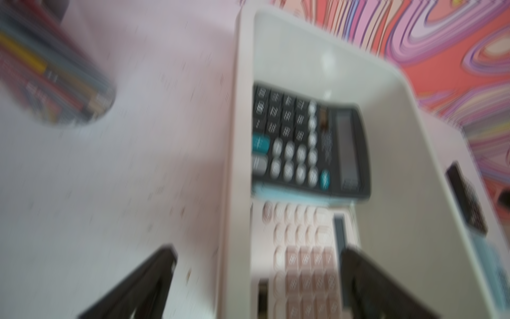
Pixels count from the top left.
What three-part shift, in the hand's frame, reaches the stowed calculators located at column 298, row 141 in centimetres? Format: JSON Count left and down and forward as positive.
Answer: {"left_cm": -4.8, "down_cm": -1.1, "forward_cm": 12.7}
